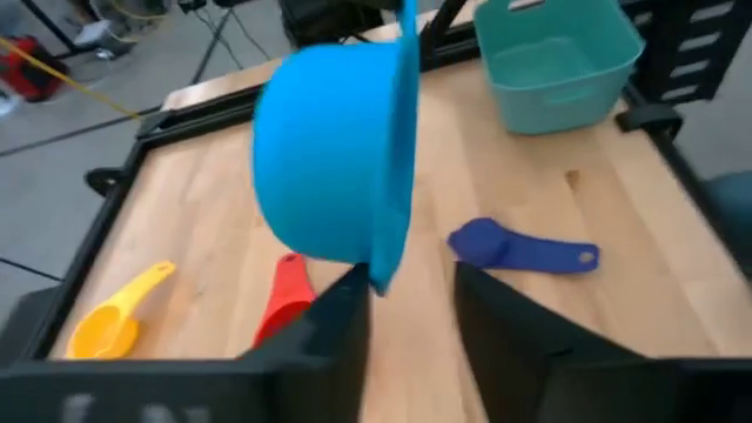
Which way is the light blue cup at (335,119) from the gripper, left or right? Answer in a sentence.

Relative to the end effector, the light blue cup at (335,119) falls on the left.

Give me the depth of the light blue cup at (335,119). Roughly is fine. Answer in a sentence.

The scene depth at the light blue cup at (335,119) is 93 mm.

How much up or down, in gripper terms, separates the jaws' aim from the light blue cup at (335,119)? Roughly is fine. Answer in a sentence.

To bring the jaws onto the light blue cup at (335,119) vertically in the wrist view, the gripper should travel 46 mm up.

